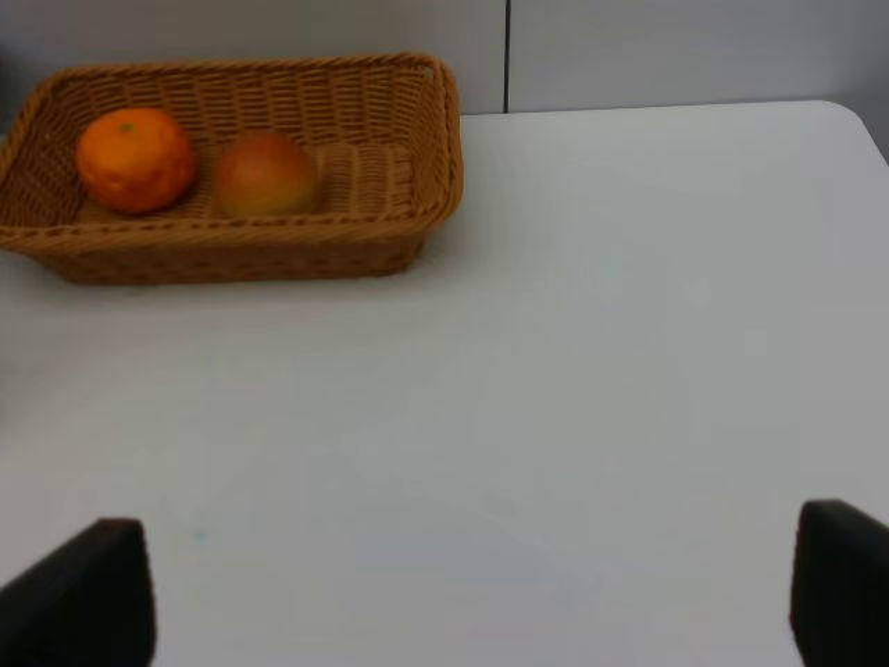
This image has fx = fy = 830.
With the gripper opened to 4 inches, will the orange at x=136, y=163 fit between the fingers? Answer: Yes
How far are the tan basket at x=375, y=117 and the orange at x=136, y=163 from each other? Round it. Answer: Approximately 7 inches
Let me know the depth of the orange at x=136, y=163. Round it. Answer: Approximately 21 inches
